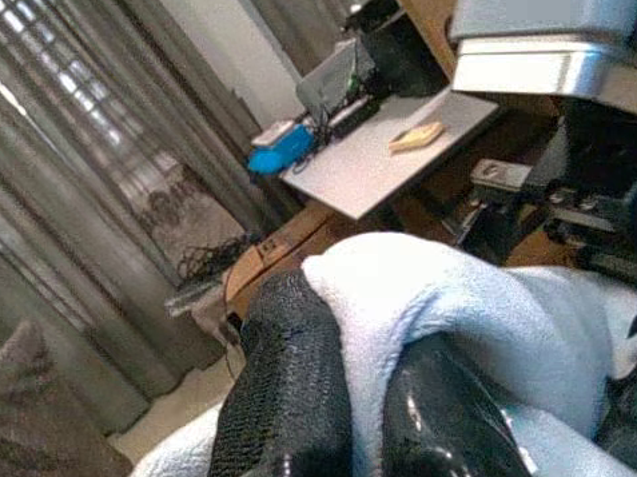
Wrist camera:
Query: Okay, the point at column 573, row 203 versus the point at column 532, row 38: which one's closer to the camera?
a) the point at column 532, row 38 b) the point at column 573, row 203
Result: a
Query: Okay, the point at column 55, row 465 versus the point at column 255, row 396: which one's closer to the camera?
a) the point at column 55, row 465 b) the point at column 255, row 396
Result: b
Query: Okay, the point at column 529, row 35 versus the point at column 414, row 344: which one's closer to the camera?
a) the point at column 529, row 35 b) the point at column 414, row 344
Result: b
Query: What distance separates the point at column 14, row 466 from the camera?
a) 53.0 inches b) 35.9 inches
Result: b
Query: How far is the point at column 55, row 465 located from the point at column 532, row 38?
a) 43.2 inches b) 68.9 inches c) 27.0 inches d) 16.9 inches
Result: a
